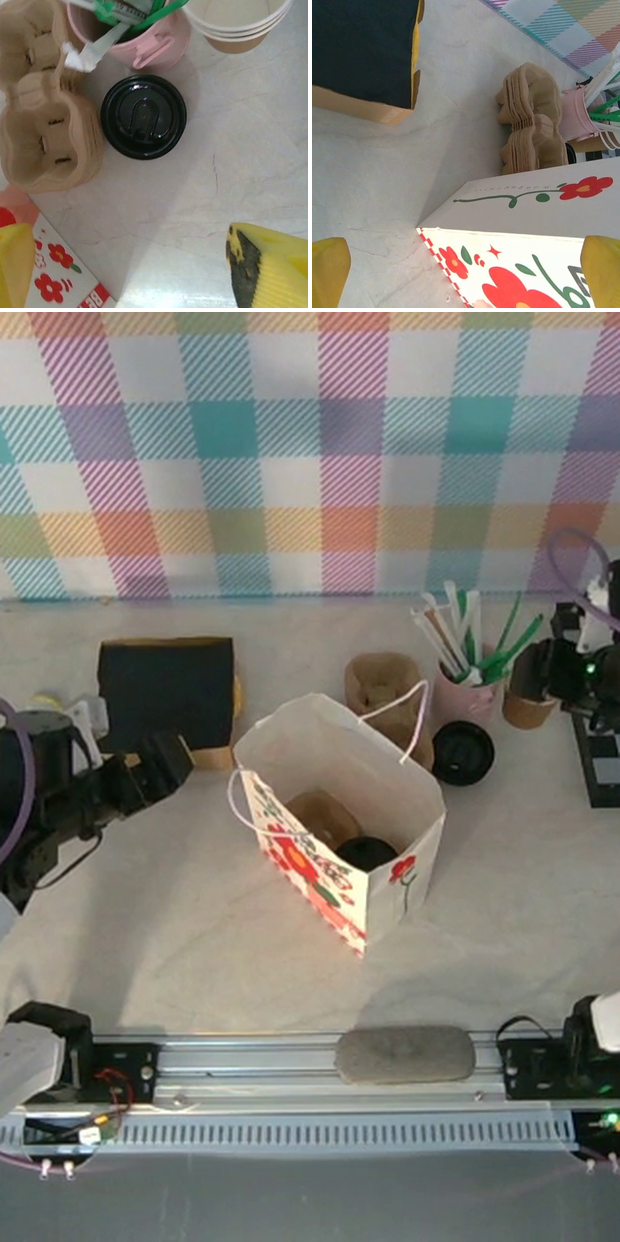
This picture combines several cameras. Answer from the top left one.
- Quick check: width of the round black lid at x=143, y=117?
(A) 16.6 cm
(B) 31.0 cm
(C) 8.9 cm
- C
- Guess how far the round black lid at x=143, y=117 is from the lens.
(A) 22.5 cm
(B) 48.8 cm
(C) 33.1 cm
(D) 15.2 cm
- C
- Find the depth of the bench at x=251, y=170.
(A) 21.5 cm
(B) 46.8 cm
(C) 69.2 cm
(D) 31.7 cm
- D
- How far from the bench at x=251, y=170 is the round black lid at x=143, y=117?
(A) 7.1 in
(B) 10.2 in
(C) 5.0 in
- C
